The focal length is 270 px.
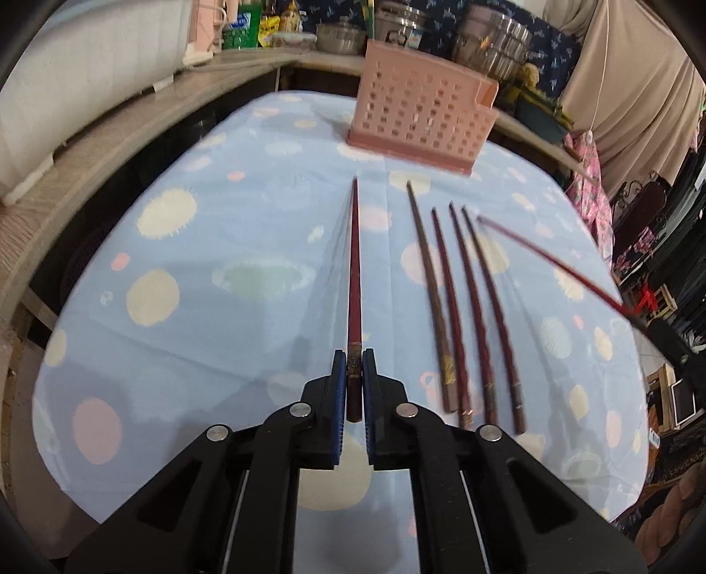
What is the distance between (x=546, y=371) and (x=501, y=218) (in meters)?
0.194

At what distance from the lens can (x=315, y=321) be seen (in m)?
0.176

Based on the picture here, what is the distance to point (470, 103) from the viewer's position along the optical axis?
0.255 meters

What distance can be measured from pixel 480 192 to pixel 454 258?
0.155m

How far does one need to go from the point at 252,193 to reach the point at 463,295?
21.0 cm

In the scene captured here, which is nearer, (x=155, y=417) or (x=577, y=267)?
(x=155, y=417)

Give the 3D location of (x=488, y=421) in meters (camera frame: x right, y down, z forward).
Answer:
(0.092, 0.093, 0.153)

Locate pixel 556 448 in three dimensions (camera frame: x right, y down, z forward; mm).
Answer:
(166, 132, 145)

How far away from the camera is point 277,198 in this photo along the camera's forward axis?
0.772 ft

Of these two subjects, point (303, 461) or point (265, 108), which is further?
point (265, 108)

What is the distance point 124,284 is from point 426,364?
235 mm

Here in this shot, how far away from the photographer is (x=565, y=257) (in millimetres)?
290

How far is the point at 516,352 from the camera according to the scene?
0.191 metres

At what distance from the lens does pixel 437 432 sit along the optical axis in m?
0.065

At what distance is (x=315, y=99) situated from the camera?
0.422 meters

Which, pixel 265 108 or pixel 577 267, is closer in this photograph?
pixel 577 267

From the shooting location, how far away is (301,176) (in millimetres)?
261

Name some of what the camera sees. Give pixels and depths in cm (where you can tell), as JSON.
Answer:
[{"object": "spotted blue tablecloth", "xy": [230, 247], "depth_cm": 19.5}, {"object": "dark red chopstick", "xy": [354, 273]}, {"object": "pink perforated basket", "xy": [419, 118], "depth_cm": 28.1}]
